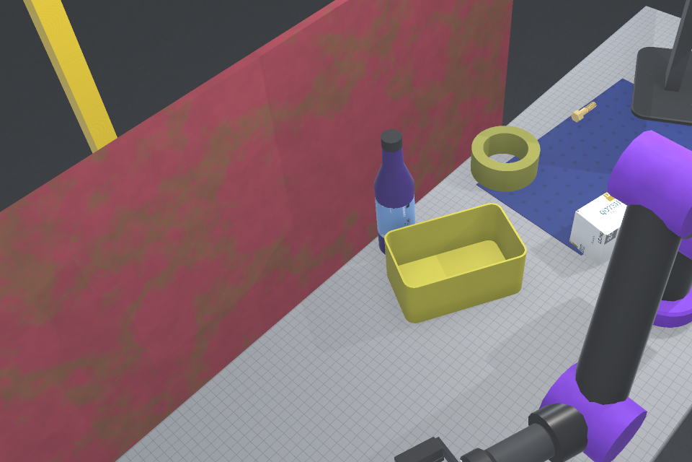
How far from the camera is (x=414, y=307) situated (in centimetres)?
108.6

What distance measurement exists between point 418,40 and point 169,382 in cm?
91.8

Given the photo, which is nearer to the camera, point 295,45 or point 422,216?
point 422,216

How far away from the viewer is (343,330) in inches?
43.97

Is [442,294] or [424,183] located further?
[424,183]

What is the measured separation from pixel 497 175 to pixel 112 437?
0.94 metres

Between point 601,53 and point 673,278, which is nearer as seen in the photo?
point 673,278

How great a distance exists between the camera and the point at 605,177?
50.30 inches

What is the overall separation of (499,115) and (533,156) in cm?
90.1

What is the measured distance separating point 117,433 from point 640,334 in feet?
3.64

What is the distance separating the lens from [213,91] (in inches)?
50.49

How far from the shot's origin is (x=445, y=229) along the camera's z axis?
1.16 m

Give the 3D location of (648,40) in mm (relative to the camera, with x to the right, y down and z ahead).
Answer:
(616, -388, 1526)

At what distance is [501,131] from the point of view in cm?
130.8

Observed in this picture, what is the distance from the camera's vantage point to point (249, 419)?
3.390 ft

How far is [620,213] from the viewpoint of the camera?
112.7 centimetres

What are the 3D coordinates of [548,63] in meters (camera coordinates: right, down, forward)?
(0.727, -0.600, 2.684)

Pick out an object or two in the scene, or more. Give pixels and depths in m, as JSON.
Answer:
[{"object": "bolt", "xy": [582, 112], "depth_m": 1.373}]
